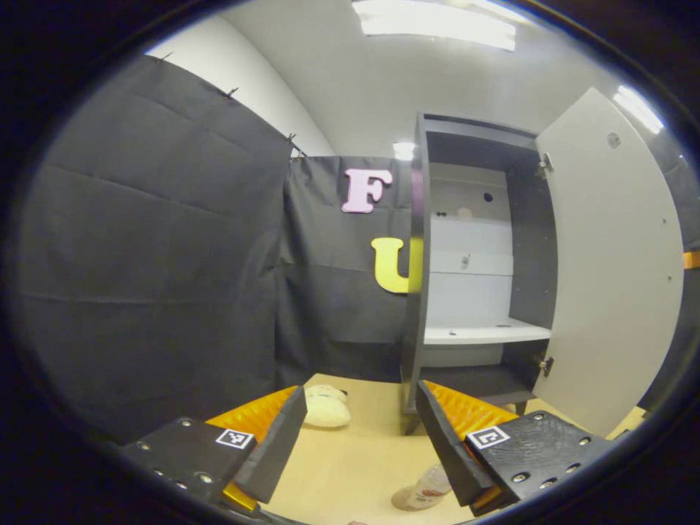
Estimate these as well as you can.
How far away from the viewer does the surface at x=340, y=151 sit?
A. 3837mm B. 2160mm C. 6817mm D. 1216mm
A
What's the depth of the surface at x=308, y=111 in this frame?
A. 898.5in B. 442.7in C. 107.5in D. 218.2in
C
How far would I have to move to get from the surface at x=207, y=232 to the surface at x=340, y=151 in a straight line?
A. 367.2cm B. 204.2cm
A
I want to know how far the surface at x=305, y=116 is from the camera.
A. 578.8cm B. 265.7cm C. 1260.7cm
B
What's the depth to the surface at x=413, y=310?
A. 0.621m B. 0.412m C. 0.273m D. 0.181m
A
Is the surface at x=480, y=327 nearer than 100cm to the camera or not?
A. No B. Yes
B
